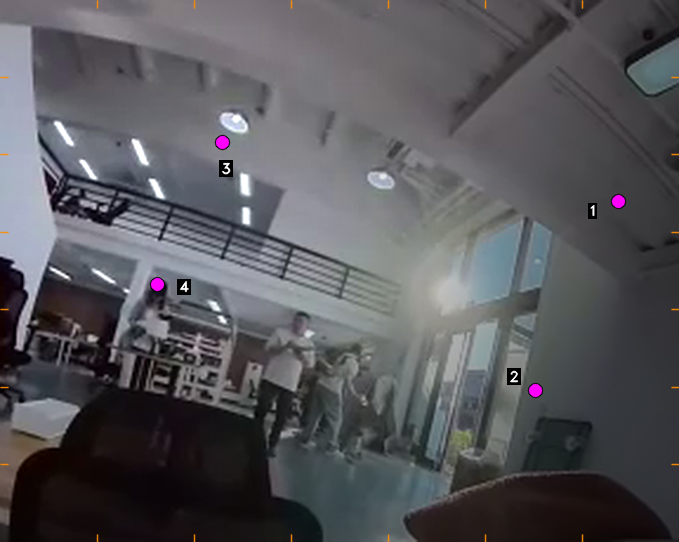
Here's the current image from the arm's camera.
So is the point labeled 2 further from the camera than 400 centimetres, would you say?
No
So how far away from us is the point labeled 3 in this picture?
809 centimetres
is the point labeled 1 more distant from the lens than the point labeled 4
No
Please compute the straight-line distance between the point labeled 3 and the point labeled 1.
768 centimetres
